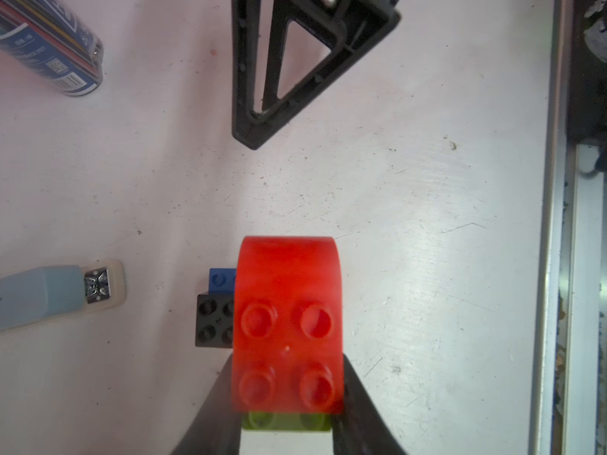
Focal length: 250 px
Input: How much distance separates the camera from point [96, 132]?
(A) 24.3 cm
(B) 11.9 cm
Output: A
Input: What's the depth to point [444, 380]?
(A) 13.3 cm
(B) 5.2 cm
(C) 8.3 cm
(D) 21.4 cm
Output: D
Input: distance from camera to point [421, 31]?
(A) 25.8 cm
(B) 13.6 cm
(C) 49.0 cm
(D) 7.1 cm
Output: A
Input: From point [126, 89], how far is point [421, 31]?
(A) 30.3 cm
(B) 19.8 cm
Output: A
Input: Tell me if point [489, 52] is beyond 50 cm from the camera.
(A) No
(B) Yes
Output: A
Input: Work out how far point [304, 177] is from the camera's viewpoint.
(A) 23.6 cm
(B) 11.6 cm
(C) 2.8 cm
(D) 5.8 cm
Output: A
